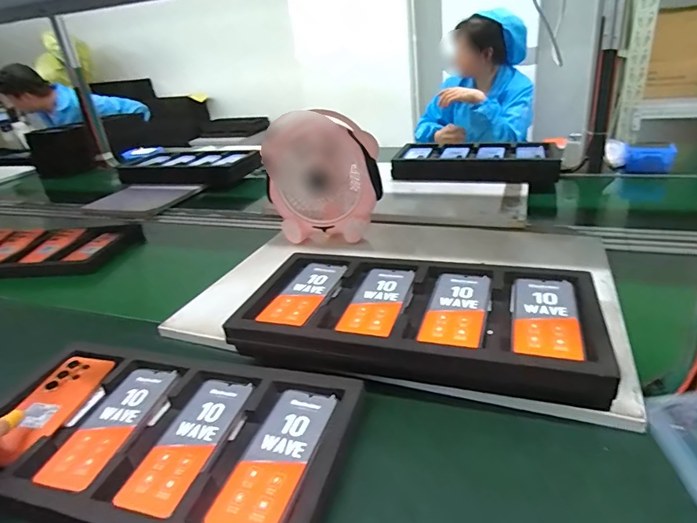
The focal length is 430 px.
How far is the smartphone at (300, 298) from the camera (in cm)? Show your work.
Opposite edges: (255, 320), (345, 266)
Real size across the view ≈ 16.3 cm
Size in the image = √((345 - 255)² + (320 - 266)²) = 105 px
Depth = focal length · real size / size in the image = 430 · 16.3 / 105 = 66.8 cm
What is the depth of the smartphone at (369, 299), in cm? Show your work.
Opposite edges: (335, 330), (413, 272)
Real size across the view ≈ 14.2 cm
Size in the image = √((413 - 335)² + (330 - 272)²) = 97 px
Depth = focal length · real size / size in the image = 430 · 14.2 / 97 = 62.9 cm
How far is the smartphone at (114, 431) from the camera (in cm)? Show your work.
Opposite edges: (163, 370), (54, 488)
Real size across the view ≈ 19.9 cm
Size in the image = √((163 - 54)² + (488 - 370)²) = 161 px
Depth = focal length · real size / size in the image = 430 · 19.9 / 161 = 53.1 cm
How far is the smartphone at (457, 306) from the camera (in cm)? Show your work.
Opposite edges: (454, 274), (454, 346)
Real size across the view ≈ 9.9 cm
Size in the image = 346 - 274 = 72 px
Depth = focal length · real size / size in the image = 430 · 9.9 / 72 = 59.1 cm
